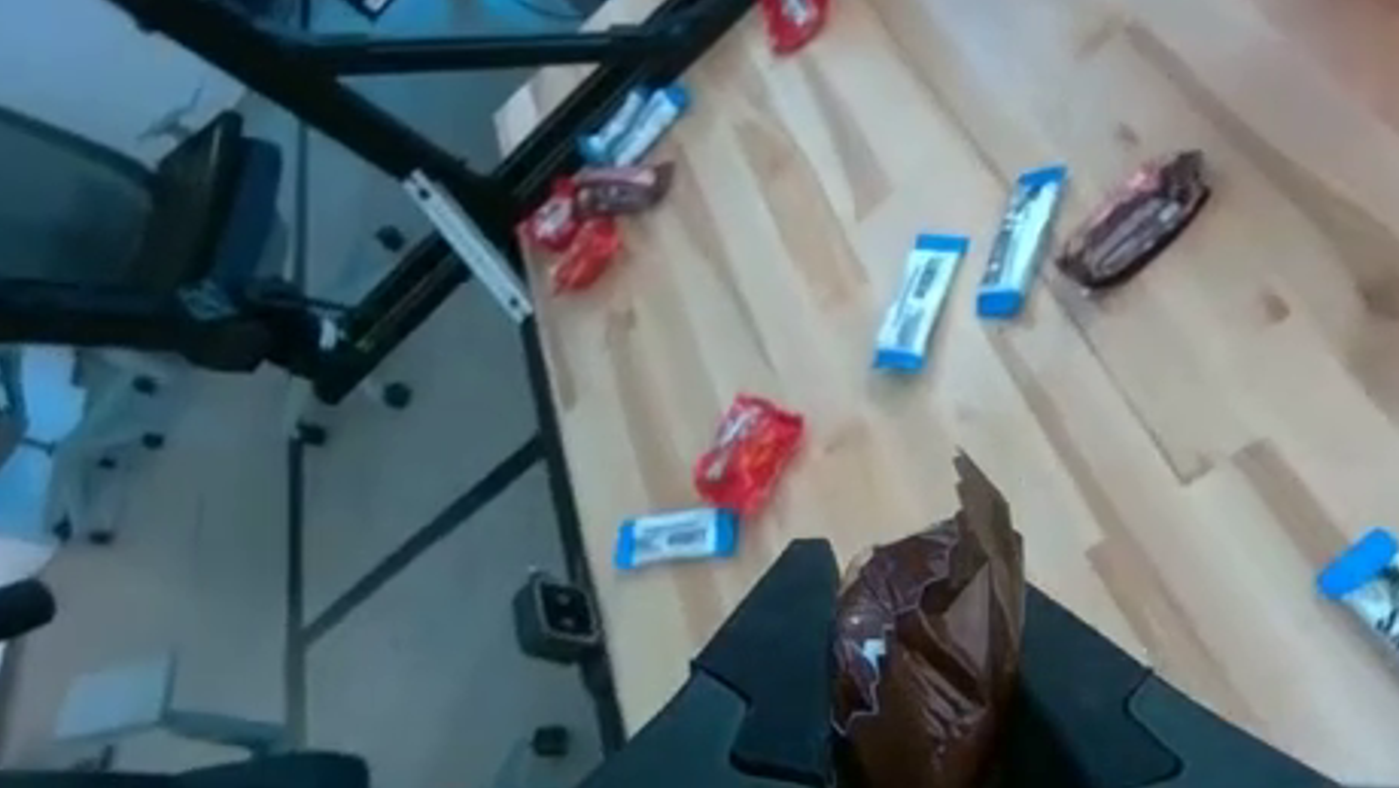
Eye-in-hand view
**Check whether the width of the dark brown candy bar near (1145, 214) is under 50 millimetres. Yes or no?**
Yes

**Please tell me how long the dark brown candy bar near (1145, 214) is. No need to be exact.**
~87 millimetres

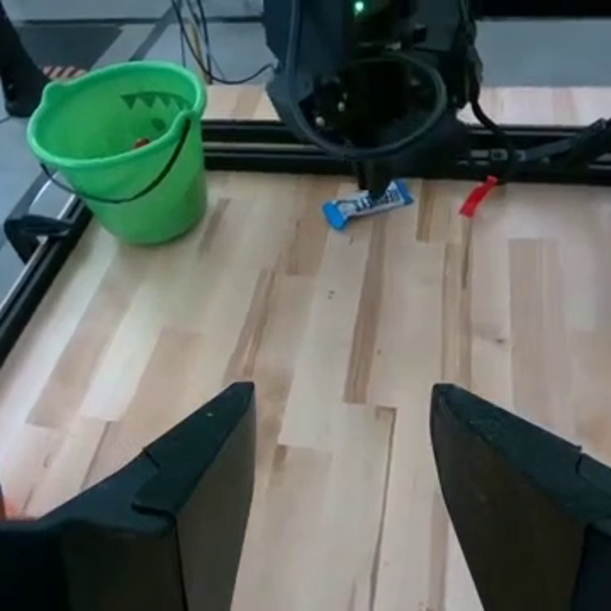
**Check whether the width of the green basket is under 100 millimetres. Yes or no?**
No

